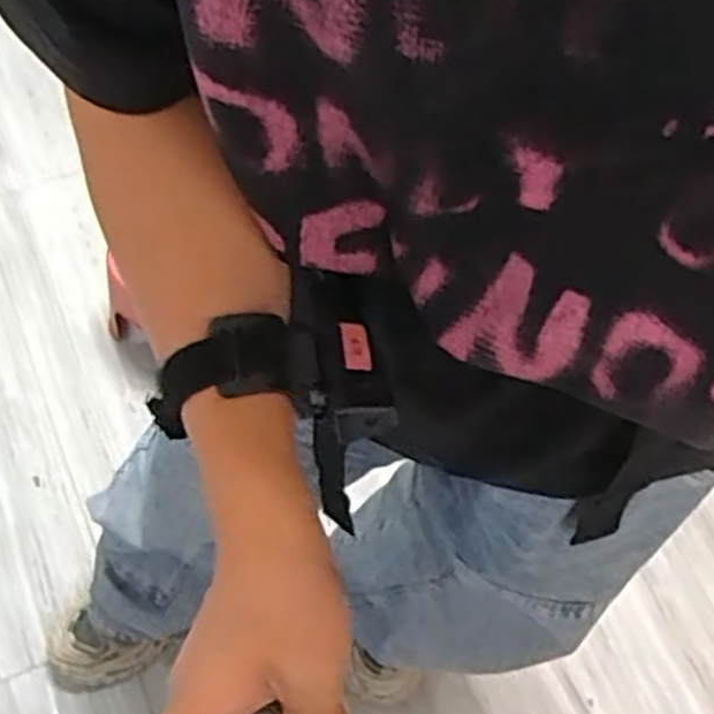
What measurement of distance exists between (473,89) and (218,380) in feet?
0.500

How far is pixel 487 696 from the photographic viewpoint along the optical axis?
118.6cm

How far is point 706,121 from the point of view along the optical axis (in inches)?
10.27

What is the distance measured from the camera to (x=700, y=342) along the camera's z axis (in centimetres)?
30.9

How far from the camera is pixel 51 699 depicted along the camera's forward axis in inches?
45.46

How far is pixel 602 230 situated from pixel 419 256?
3.23 inches

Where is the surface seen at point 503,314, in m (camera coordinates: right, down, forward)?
(0.058, -0.015, 0.356)

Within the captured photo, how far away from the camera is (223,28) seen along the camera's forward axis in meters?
0.281

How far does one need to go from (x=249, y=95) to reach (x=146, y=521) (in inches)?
22.48

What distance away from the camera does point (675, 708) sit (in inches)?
47.35

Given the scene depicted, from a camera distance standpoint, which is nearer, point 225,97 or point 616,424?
point 225,97

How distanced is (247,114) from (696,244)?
0.157m

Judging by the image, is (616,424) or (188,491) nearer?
(616,424)

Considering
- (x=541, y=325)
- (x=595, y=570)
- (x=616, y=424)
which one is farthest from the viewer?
(x=595, y=570)

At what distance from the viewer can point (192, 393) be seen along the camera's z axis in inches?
14.50

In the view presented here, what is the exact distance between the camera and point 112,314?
53.97 inches

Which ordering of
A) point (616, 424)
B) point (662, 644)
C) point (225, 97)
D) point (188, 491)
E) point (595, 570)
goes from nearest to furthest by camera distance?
1. point (225, 97)
2. point (616, 424)
3. point (595, 570)
4. point (188, 491)
5. point (662, 644)

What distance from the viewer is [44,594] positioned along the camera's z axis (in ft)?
3.988

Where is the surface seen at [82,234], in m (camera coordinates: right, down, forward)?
(-0.460, -0.200, 1.478)

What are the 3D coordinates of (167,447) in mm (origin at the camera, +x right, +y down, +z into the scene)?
(-162, 78, 738)

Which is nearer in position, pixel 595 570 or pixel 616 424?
pixel 616 424

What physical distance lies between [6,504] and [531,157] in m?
1.168

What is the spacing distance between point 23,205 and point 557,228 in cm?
134.1
